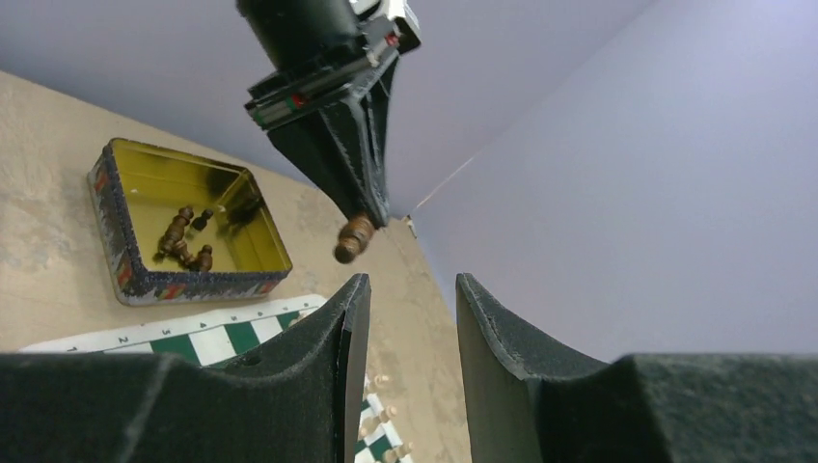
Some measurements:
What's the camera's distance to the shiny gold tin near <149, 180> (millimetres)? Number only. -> 479
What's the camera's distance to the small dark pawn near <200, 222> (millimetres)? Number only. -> 491
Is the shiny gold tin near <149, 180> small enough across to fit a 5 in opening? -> No
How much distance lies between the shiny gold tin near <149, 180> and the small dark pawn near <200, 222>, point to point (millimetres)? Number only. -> 72
